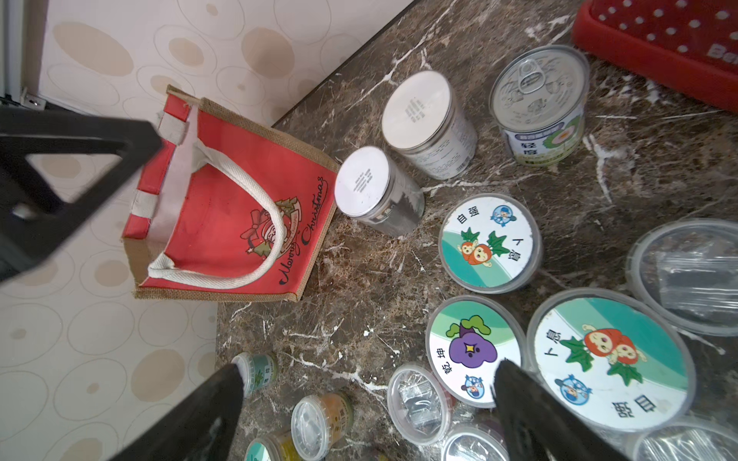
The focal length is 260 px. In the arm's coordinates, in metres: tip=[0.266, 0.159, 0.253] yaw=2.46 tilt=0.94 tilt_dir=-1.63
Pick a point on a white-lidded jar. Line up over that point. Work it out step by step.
White-lidded jar: at (429, 131)
Spot straight below the gripper: (487, 334)
Gap right in the image ≈ -0.033 m
Gap up in the image ≈ 0.182 m
Image right, in the arm's axes = (cos(yaw), sin(yaw)) = (cos(2.46), sin(2.46)) = (-0.777, 0.630)
Image up, in the arm's axes = (-sin(yaw), cos(yaw)) = (-0.630, -0.777)
Move = gap right × image right + gap up × image up = -0.033 × (-0.777, 0.630) + 0.182 × (-0.630, -0.777) = (-0.089, -0.162) m
Target = tip + move = (0.266, 0.159) + (-0.089, -0.162) = (0.177, -0.003) m
Length of the move = √((-0.089)² + (-0.162)²) = 0.185 m
Lined up before the move (within 0.02 m)? 0.185 ≥ 0.02, so no
